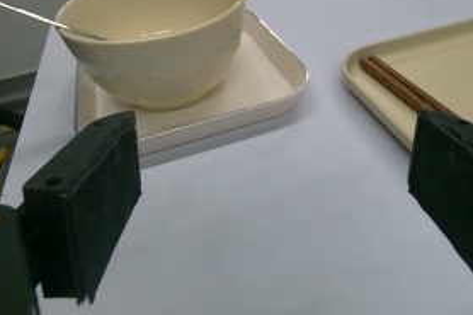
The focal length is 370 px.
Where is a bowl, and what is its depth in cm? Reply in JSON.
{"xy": [165, 12], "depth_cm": 28.8}
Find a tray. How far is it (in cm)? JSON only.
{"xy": [259, 89], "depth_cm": 25.8}
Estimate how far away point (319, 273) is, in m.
0.15
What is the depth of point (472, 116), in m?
0.22
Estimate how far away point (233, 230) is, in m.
0.17
